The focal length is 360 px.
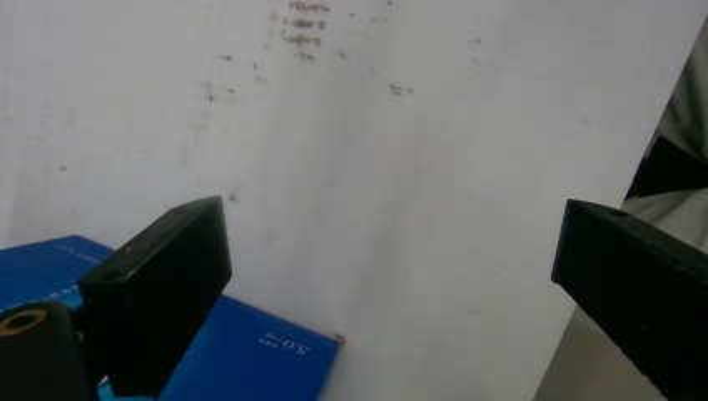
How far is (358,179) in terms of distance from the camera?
0.256 metres

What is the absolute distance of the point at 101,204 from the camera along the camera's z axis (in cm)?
29.6

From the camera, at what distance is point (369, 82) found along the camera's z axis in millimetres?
246

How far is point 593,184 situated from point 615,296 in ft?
0.610

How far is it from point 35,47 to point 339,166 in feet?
0.873

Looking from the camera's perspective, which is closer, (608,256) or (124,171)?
(608,256)

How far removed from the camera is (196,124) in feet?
0.893

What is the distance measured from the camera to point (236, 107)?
265 mm

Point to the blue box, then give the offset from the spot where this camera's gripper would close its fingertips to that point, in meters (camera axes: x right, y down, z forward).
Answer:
(251, 351), offset (-0.078, 0.093, 0.125)

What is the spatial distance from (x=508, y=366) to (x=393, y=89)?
210mm

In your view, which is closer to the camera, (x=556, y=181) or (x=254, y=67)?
(x=556, y=181)

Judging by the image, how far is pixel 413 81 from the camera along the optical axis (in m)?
0.242

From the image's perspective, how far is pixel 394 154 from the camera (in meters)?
0.249

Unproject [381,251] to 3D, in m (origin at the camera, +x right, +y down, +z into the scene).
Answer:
(0.021, 0.037, 0.259)

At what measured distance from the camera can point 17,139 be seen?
0.994ft

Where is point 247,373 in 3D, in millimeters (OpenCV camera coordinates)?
(-64, 106, 220)

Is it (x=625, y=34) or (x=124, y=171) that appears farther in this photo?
(x=124, y=171)

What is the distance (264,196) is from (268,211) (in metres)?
0.011
